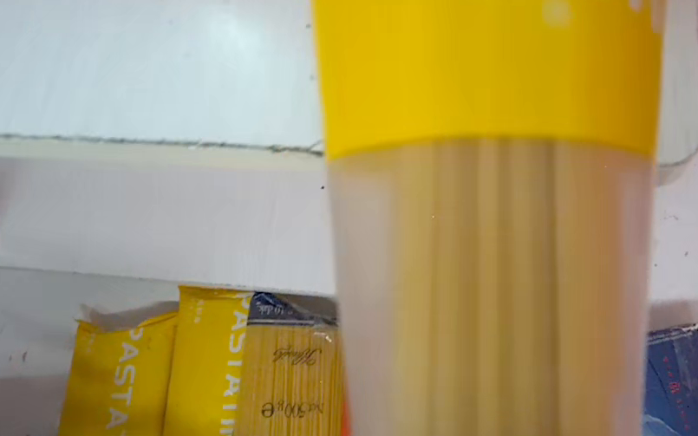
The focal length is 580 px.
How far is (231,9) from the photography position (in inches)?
7.03

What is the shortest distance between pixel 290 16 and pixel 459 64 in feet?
0.432

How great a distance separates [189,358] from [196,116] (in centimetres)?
37.2

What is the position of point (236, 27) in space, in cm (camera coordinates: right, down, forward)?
(-3.1, -5.2, 17.7)

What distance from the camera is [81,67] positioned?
0.187 meters

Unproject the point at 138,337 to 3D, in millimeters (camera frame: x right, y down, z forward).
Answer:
(-160, 86, 529)

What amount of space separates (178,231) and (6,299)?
203mm

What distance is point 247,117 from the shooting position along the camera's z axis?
168 mm

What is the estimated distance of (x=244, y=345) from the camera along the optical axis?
0.494 metres

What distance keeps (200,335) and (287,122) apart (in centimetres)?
37.8

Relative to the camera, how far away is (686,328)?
39.6cm

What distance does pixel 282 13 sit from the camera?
0.174 m

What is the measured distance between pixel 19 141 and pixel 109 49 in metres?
0.034

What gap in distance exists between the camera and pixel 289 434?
1.534 feet

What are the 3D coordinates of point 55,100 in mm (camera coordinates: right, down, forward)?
(-80, -32, 186)

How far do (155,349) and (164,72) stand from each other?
0.384 m

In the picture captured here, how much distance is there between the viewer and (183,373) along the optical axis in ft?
1.678

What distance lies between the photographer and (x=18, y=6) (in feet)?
0.656
